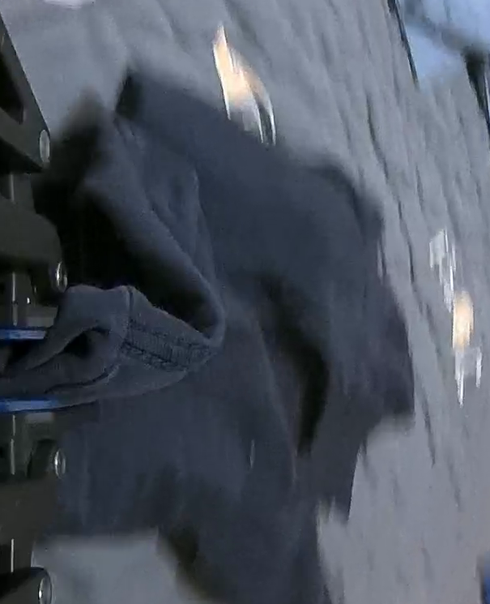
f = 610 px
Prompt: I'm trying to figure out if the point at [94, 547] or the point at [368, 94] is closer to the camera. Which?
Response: The point at [94, 547].

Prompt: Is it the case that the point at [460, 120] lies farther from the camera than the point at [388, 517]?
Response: Yes.

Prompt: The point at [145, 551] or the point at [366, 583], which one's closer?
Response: The point at [145, 551].

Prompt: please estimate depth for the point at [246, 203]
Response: 0.258 m.

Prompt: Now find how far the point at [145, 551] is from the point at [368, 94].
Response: 0.387 m.

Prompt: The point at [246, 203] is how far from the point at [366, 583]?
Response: 0.385 m.

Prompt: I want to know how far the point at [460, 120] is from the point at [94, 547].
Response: 0.603 m.

